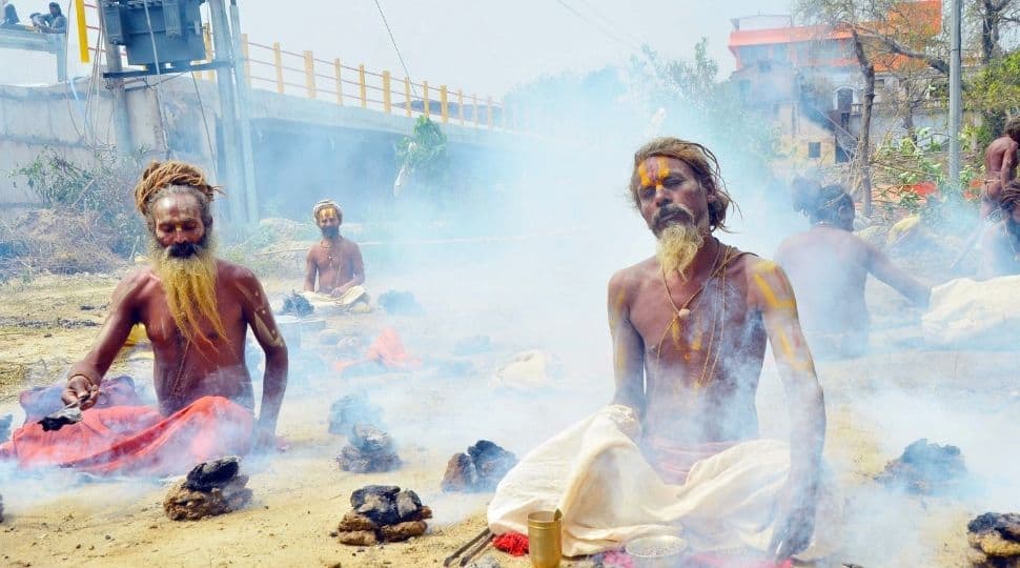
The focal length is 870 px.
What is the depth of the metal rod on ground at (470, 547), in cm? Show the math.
Edges: (443, 567), (490, 530)
Real size ≈ 24.1 cm
Size in the image = sqrt((490 - 443)^2 + (567 - 530)^2) = 60 px
Depth = focal length * real size / size in the image = 870 * 24.1 / 60 = 349.4 cm
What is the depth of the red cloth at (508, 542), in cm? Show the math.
Edges: (492, 539), (528, 547)
Real size ≈ 14.8 cm
Size in the image = sqrt((528 - 492)^2 + (547 - 539)^2) = 37 px
Depth = focal length * real size / size in the image = 870 * 14.8 / 37 = 348.0 cm
